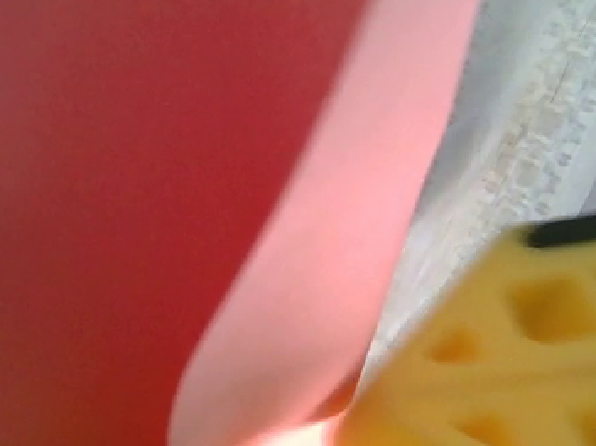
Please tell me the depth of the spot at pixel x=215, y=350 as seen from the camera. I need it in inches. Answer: Roughly 3.1 inches
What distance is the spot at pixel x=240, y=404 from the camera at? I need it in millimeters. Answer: Roughly 84 millimeters
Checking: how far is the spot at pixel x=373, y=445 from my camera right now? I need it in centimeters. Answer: Roughly 7.3 centimeters
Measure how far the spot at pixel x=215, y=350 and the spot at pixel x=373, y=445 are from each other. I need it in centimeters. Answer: Roughly 2.2 centimeters
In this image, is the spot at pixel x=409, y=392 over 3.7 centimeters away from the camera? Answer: Yes
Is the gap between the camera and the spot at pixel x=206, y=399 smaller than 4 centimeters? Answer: No
